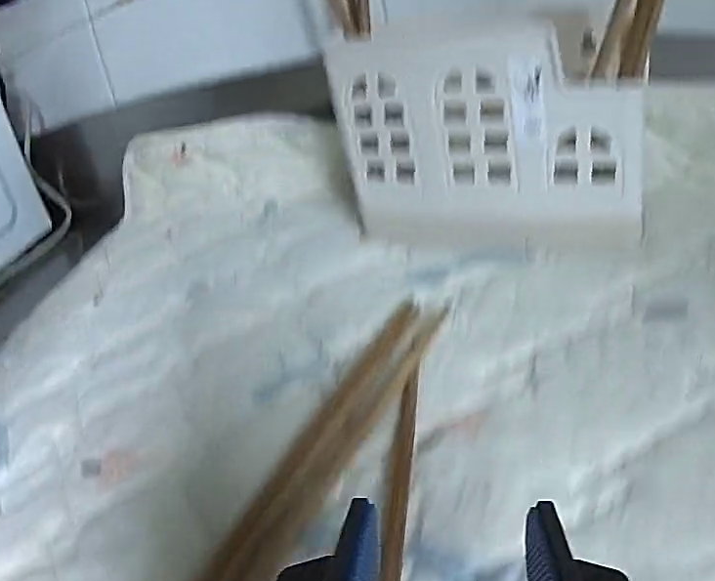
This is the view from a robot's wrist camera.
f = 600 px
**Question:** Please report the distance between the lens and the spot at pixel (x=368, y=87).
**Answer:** 35 cm

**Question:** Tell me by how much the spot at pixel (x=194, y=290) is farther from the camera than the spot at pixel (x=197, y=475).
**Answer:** 16 cm

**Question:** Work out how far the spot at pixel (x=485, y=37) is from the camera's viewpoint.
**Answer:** 30 cm

